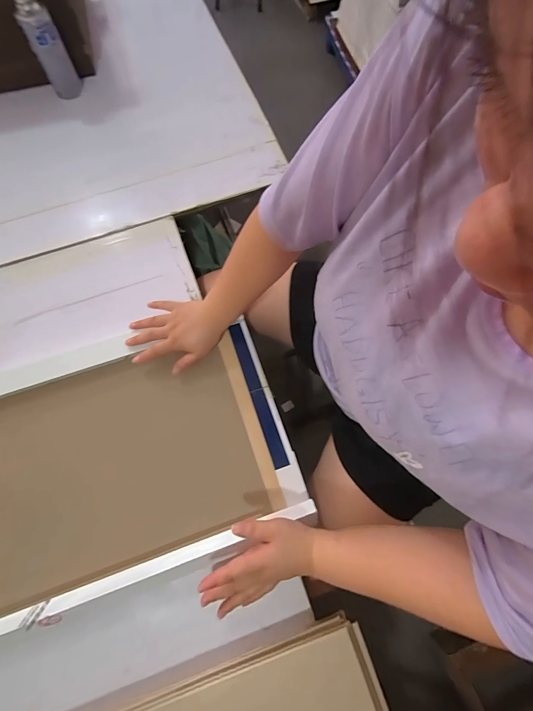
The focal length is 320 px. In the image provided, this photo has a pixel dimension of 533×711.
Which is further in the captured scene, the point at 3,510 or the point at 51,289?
the point at 51,289

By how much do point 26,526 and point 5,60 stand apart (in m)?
0.939

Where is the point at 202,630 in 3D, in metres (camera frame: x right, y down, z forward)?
(-0.095, 0.383, 0.495)

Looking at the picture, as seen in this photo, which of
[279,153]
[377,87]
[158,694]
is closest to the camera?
[377,87]

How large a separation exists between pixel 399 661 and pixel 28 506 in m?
1.338

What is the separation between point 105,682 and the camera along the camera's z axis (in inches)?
18.32

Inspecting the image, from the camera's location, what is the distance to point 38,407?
520 millimetres

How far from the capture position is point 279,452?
552mm

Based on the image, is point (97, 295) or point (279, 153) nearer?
point (97, 295)

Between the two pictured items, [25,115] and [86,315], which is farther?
[25,115]

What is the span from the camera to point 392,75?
0.645 ft

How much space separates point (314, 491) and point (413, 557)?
21.9cm

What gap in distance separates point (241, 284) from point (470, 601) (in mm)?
436

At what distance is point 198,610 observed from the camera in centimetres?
49.8

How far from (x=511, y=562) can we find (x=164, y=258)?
2.001 feet

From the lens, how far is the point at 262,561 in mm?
435

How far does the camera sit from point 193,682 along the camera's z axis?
449 mm

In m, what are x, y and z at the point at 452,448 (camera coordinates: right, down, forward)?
(0.140, 0.066, 0.269)

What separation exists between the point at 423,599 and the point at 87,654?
44.5cm

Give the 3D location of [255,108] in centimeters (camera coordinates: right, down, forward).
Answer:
(-2.6, -58.4, 67.9)

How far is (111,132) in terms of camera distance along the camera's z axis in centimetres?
64.1

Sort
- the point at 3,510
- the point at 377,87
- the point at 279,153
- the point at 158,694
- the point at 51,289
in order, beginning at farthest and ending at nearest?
the point at 279,153, the point at 51,289, the point at 3,510, the point at 158,694, the point at 377,87

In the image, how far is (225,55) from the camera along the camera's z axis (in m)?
0.746
